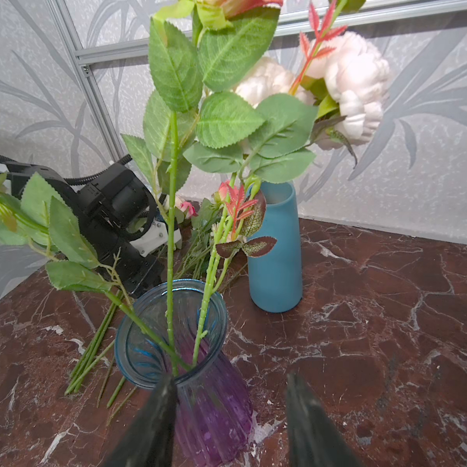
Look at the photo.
<question>Which side of the teal cylinder vase do I put my fingers on to slide it farther from the gripper, left or right, in the camera view?</question>
<answer>left</answer>
<question>As seen from the camera, a string stretched from the teal cylinder vase to the gripper would run in which direction, left or right?</question>
<answer>left</answer>
